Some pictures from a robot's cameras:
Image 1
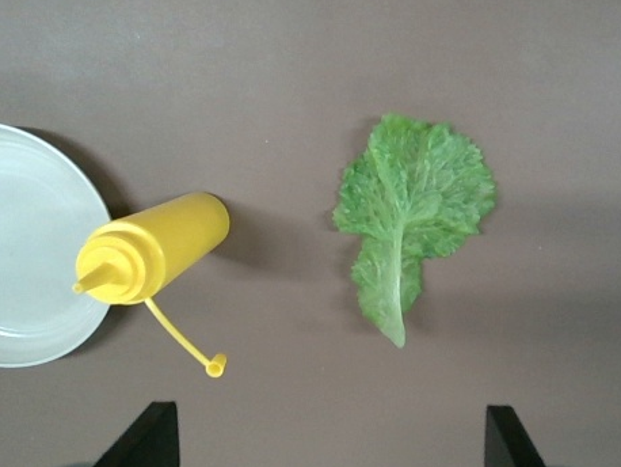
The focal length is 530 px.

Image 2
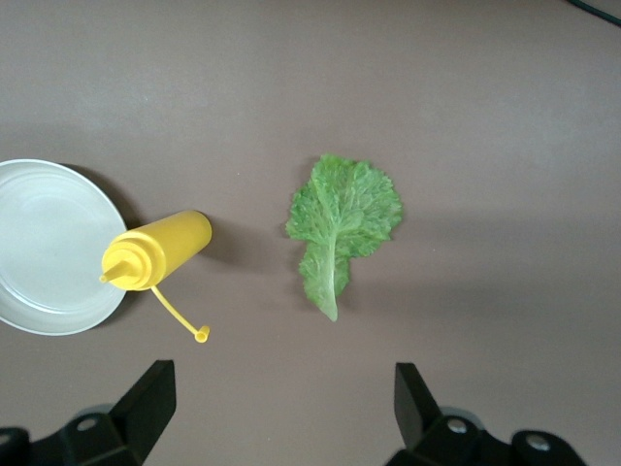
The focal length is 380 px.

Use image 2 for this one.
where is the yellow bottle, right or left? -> left
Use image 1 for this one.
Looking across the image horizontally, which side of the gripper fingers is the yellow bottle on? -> left
